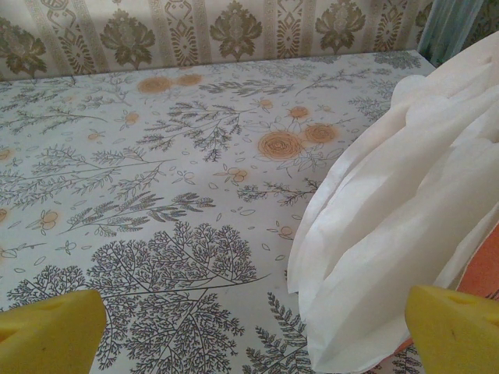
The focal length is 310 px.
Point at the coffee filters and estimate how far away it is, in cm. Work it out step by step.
Position in the image: (405, 218)
Edges: (338, 158), (479, 246)
Apparent span = √((479 − 338)² + (246 − 158)²) = 166 px
Actual span ≈ 6.6 cm
Distance = focal length × actual span ÷ apparent span = 310 × 6.6 ÷ 166 = 12.3 cm
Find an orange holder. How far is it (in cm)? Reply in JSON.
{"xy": [486, 275], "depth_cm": 11.0}
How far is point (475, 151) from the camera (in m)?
0.101
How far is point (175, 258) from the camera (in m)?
0.200
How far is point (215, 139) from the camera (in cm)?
28.4
